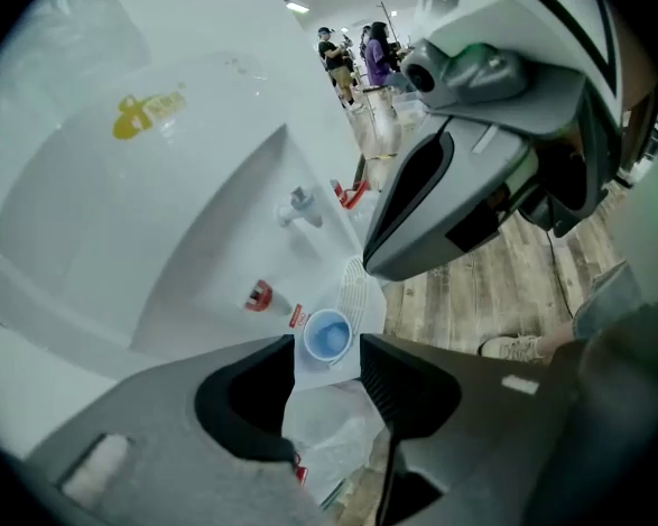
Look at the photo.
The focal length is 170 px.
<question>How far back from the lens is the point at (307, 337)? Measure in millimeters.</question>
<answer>about 252 mm</answer>
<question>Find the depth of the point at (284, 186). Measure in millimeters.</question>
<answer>about 202 mm</answer>
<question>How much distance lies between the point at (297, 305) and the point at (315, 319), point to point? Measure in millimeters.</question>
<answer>about 46 mm</answer>
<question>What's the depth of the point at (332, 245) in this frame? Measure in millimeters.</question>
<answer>about 321 mm</answer>
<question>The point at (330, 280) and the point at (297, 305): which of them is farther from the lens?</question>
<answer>the point at (330, 280)</answer>
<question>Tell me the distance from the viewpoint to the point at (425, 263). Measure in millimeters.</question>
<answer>about 81 mm</answer>
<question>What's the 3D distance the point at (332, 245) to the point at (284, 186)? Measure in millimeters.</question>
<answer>about 150 mm</answer>
